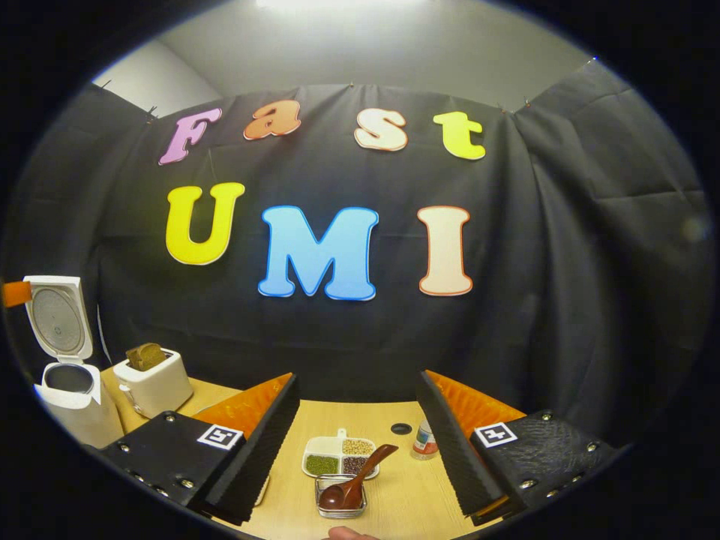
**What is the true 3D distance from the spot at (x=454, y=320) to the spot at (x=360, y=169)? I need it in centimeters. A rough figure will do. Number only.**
60

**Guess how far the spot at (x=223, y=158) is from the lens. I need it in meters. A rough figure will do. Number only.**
0.65

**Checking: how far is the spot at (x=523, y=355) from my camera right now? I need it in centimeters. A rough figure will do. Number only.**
61

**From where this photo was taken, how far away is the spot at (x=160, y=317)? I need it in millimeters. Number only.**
610

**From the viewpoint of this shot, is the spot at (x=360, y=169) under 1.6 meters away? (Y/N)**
Y

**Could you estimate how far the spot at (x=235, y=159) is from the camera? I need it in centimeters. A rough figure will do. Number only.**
66

